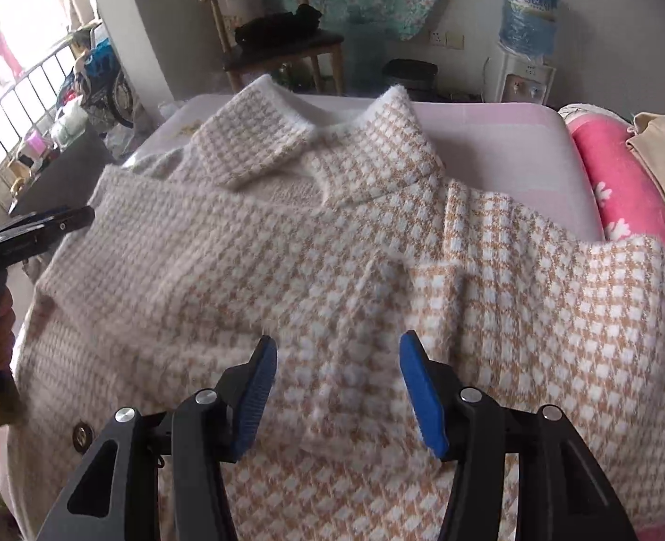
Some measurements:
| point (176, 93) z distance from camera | 1098 millimetres. |
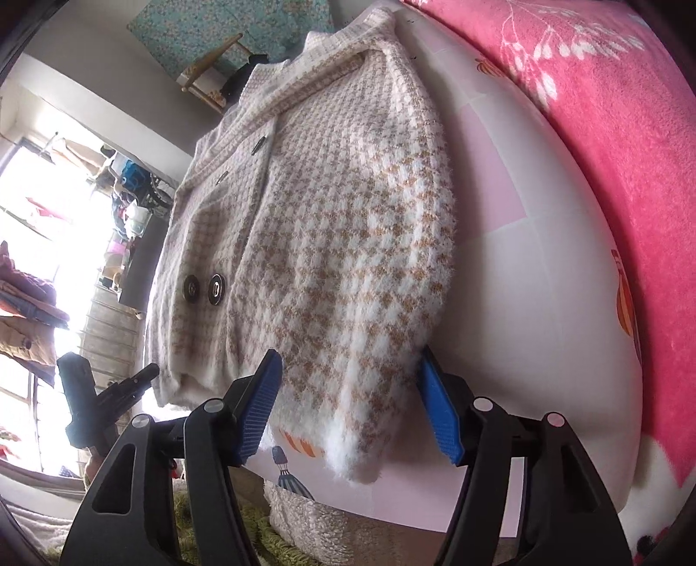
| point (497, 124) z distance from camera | 123 millimetres. |
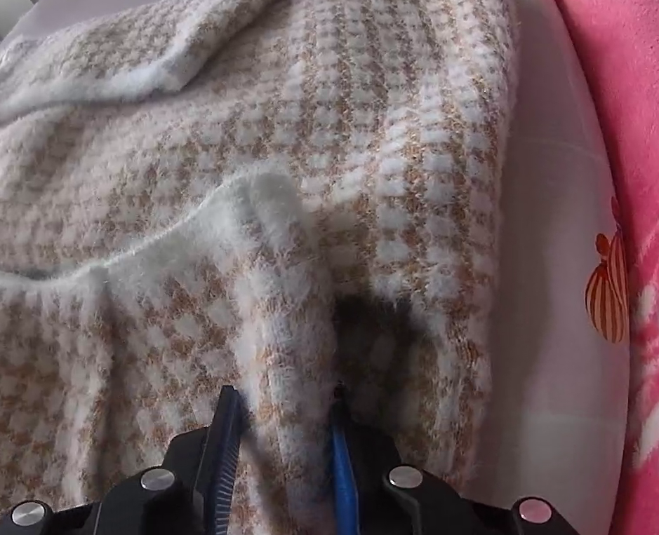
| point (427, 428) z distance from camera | 104 millimetres. |
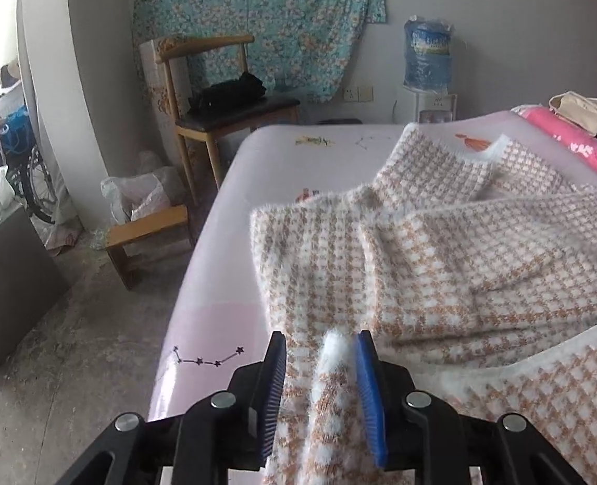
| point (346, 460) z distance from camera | 112 millimetres. |
